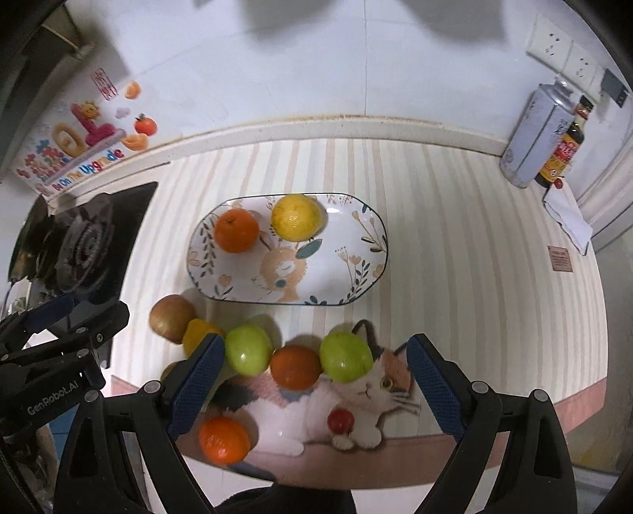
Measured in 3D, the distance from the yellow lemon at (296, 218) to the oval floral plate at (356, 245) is 8.8 centimetres.
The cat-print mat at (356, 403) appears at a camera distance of 25.6 centimetres.
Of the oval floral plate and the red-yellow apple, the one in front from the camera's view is the red-yellow apple.
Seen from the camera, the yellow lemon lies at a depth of 28.2 centimetres.
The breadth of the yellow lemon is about 6.0 centimetres.
